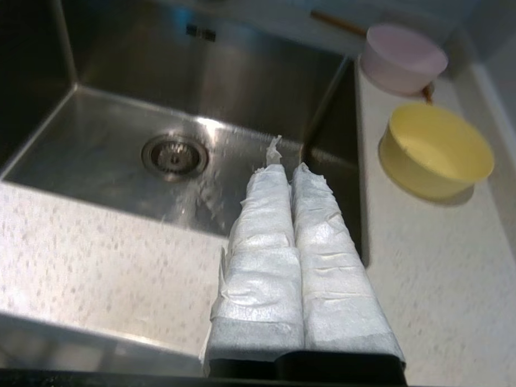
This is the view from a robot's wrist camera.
Would a person facing the camera need to reach to their left to get the sink at (118, 150)?
=> no
After turning this image 90 degrees to the left, is the pale pink bowl at (403, 57) in the bottom or top half?
=> top
Is a small rightward camera yaw a good way to centre the yellow-green bowl at (435, 150)?
=> yes
